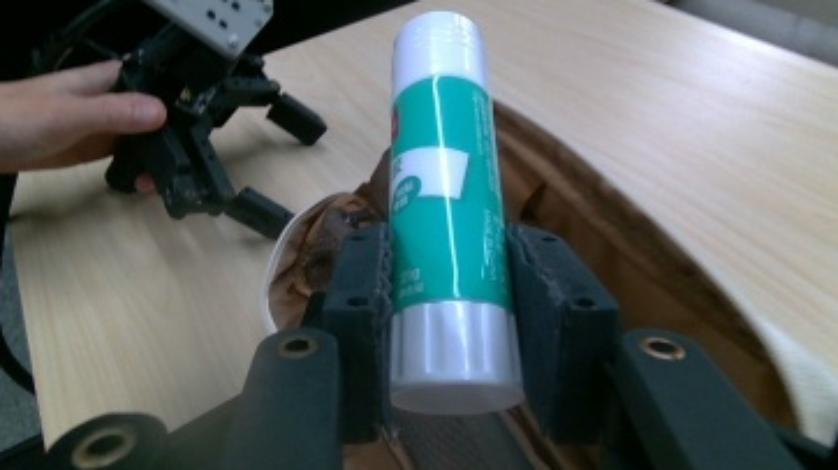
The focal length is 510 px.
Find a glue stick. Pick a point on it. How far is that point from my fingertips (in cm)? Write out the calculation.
Where the fingertips would meet: at (444, 265), depth ≈ 11.2 cm
Glue stick: at (454, 362), depth ≈ 8.1 cm
Ahead = object depth - fingertip depth = 8.1 - 11.2 = -3.1 cm
Right of the fingertips ≈ -0.1 cm
Down from the fingertips ≈ 1.4 cm
Straight-line distance = √(ahead² + right² + down²) = √((-3.1)² + (-0.1)² + 1.4²) = 3.4 cm
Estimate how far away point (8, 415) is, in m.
0.94
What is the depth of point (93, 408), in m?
0.25
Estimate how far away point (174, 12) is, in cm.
24.5
